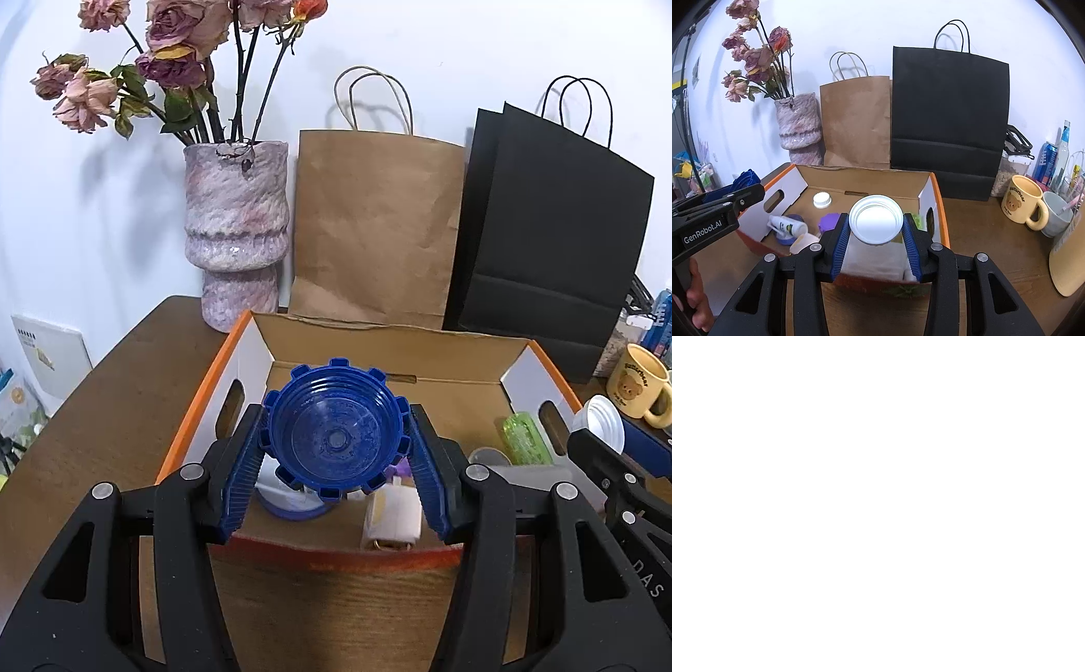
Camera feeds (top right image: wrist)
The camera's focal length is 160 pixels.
Question: Please tell me the depth of the round white plastic lid seen at x=875, y=222 as seen from the camera. In centimetres, please. Digits only.
Answer: 11.2

Question: Is the gap between the camera and pixel x=881, y=215 smaller than 20cm?
Answer: yes

Question: What's the distance from my viewpoint to pixel x=838, y=208? In centimetres, please. Digits only.
Answer: 32.1

Question: Looking at this photo, what's the depth of pixel x=984, y=179? In centimetres, please. Digits only.
Answer: 29.7

Question: In terms of depth, which comes first from the camera: pixel x=923, y=250 or pixel x=869, y=154?
Answer: pixel x=923, y=250

Question: What's the spatial distance between the round white plastic lid seen at x=875, y=222 and pixel x=856, y=87? In centimetres, please. Digits only.
Answer: 33.8

Question: depth of pixel x=830, y=258
In centimetres, please. Digits only.
Answer: 6.9

